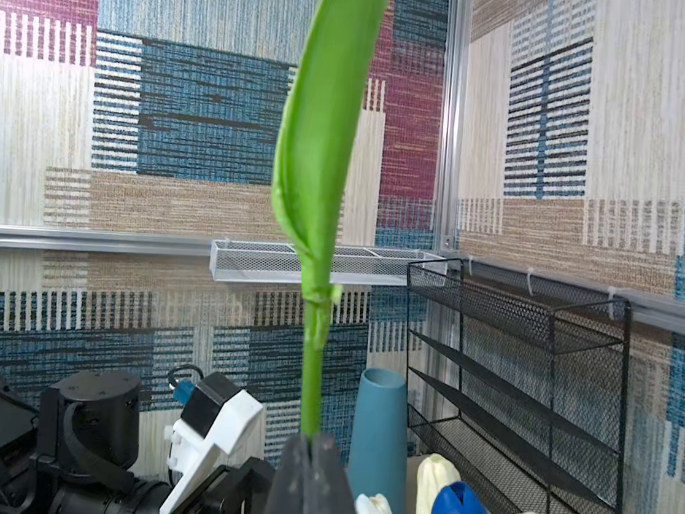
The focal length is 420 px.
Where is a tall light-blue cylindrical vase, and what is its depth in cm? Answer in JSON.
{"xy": [379, 421], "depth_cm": 63.8}
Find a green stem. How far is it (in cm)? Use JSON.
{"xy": [317, 311], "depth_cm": 10.0}
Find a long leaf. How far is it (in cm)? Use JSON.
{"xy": [317, 132], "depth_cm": 9.8}
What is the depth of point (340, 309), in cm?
85.4
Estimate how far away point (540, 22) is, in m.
0.679
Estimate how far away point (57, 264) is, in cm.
69.1
